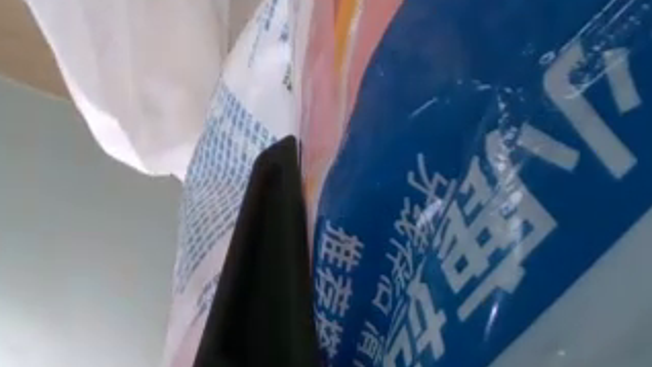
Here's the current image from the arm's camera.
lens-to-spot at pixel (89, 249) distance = 1517 millimetres
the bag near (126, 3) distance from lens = 296 millimetres
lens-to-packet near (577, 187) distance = 62 millimetres
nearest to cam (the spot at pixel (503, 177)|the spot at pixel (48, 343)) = the spot at pixel (503, 177)
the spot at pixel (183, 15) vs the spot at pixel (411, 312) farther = the spot at pixel (183, 15)
